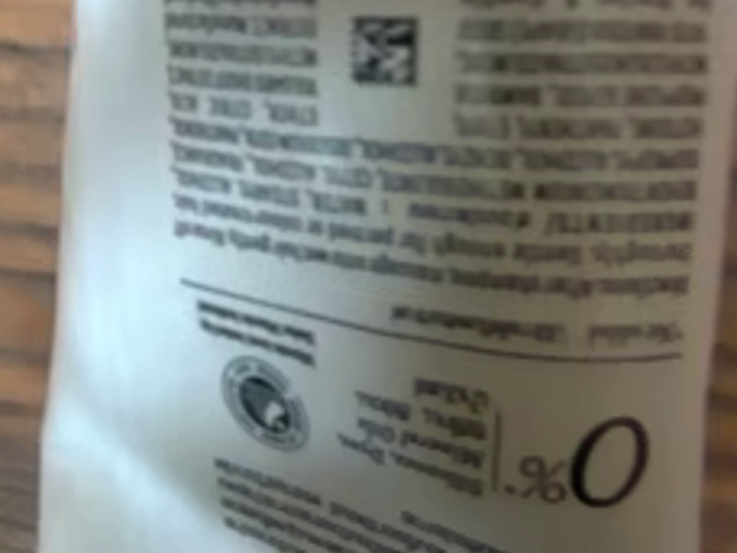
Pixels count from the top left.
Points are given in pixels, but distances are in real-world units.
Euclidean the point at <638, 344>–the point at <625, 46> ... 0.7 inches
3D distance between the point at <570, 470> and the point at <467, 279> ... 0.6 inches
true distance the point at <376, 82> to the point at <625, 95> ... 0.6 inches
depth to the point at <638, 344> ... 2.8 inches
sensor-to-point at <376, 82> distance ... 2.8 inches
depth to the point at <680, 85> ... 2.7 inches
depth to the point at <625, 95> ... 2.7 inches
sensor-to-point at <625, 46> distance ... 2.7 inches
